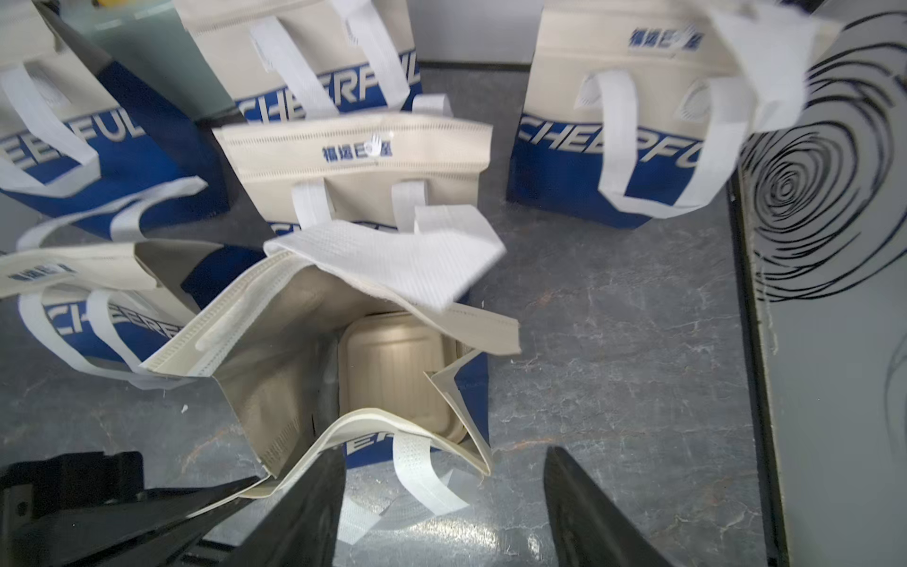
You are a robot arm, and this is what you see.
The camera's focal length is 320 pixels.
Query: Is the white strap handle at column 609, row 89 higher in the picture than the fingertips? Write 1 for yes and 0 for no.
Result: 1
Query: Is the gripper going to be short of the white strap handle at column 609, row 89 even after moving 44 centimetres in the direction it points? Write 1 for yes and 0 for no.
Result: 0
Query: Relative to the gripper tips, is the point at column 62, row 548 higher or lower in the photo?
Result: lower
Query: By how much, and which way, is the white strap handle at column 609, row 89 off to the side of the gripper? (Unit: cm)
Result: 12.5 centimetres right
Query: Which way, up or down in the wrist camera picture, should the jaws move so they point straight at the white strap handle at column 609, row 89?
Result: up
